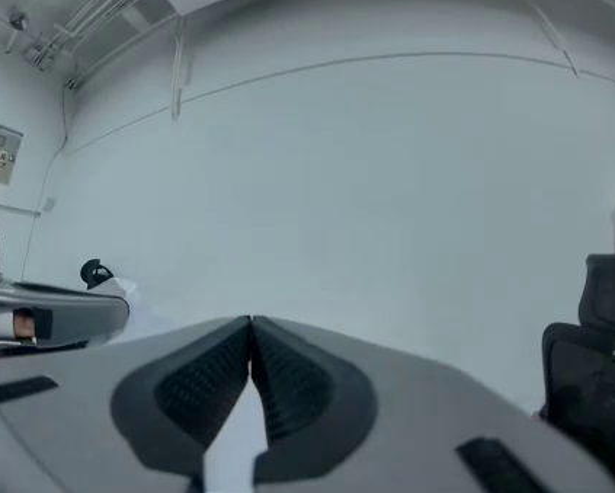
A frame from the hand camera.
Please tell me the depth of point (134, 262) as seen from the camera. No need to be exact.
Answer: Approximately 98 centimeters
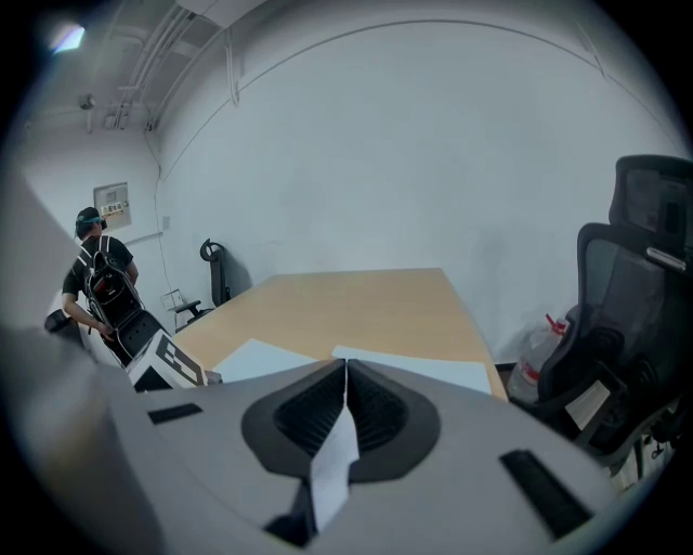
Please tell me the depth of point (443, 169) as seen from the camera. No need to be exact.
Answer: Approximately 57 centimeters
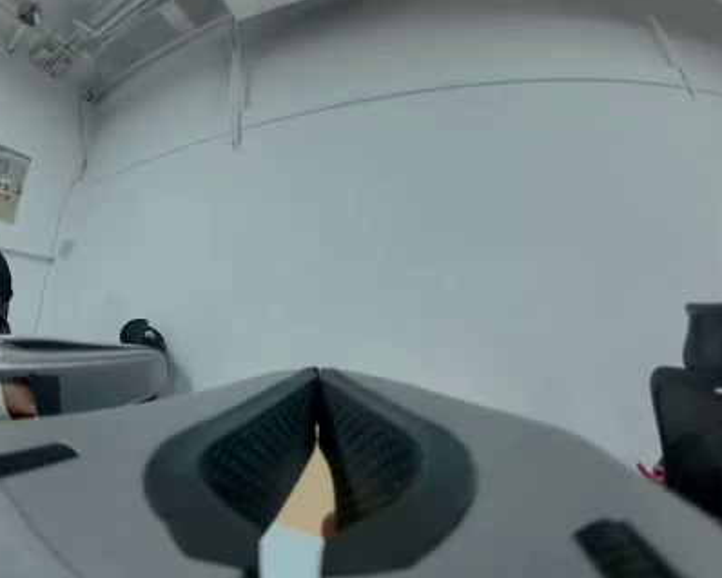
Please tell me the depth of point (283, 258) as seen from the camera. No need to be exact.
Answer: Approximately 110 centimeters
